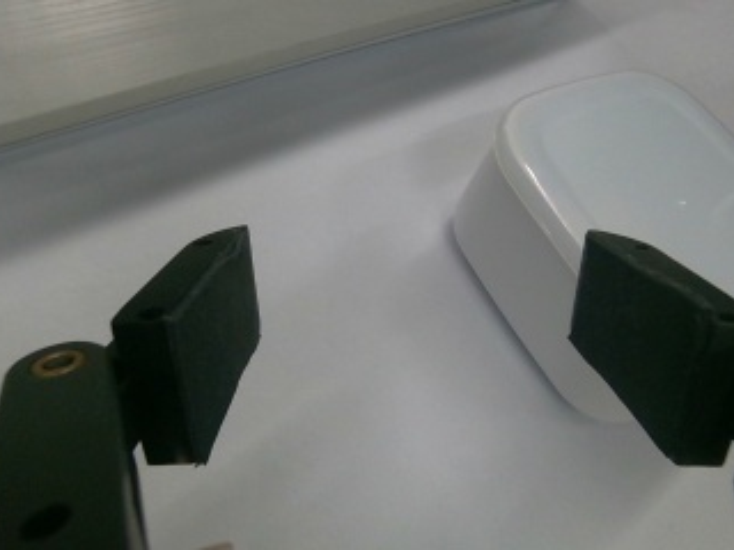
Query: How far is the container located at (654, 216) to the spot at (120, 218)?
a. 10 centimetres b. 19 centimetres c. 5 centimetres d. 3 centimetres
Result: b.
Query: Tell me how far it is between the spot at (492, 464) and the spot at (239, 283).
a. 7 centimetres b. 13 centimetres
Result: b.
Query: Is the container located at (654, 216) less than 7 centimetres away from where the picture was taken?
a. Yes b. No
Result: b.
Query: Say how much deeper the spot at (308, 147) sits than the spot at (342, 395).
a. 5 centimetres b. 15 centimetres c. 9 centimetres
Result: a.
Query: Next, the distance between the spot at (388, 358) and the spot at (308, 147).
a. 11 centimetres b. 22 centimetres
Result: a.
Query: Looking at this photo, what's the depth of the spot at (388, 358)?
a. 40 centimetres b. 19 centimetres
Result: b.
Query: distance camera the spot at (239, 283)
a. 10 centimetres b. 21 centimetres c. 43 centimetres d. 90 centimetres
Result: a.
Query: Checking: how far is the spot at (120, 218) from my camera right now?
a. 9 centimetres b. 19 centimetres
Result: b.
